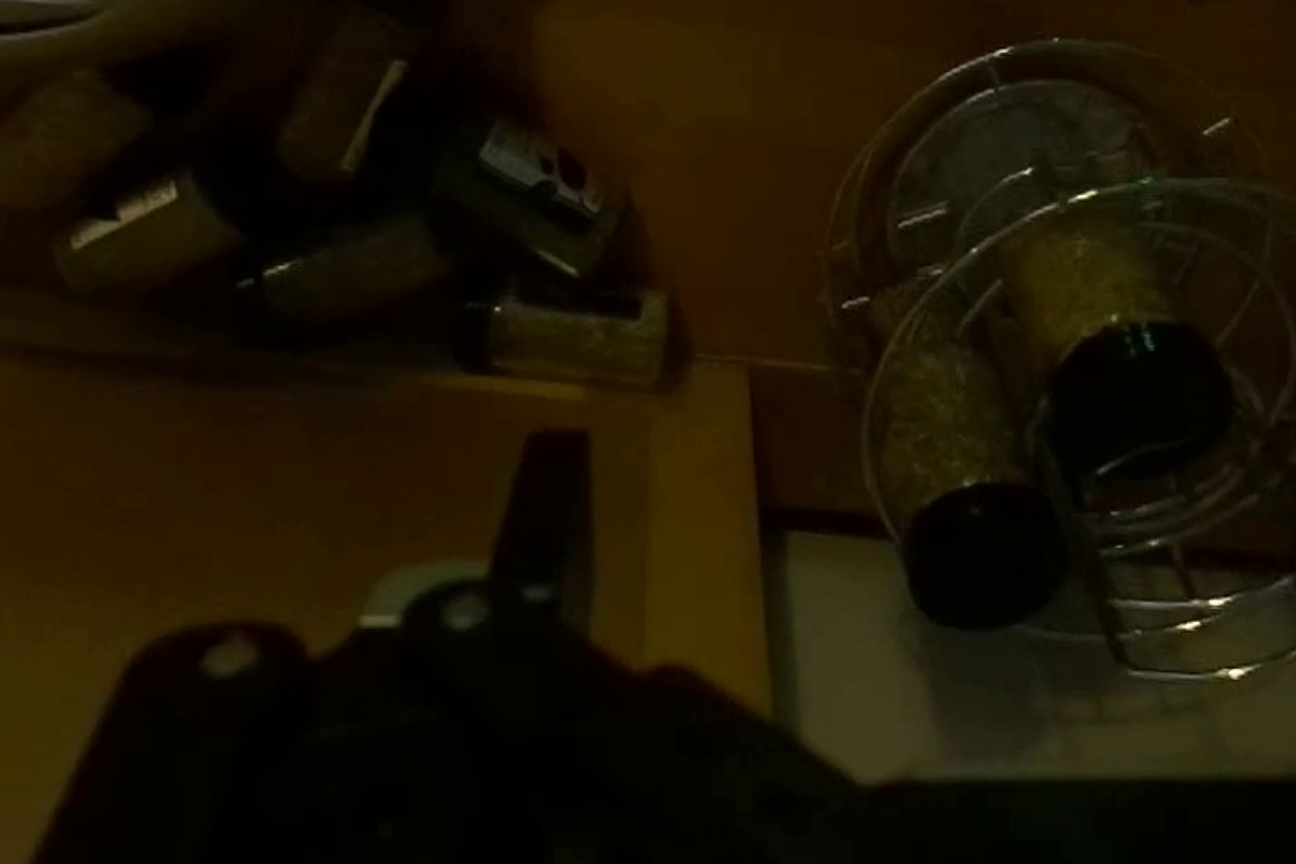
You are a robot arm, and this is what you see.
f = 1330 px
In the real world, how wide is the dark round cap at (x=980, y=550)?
Approximately 4.4 cm.

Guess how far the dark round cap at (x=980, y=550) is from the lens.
Approximately 36.9 cm.

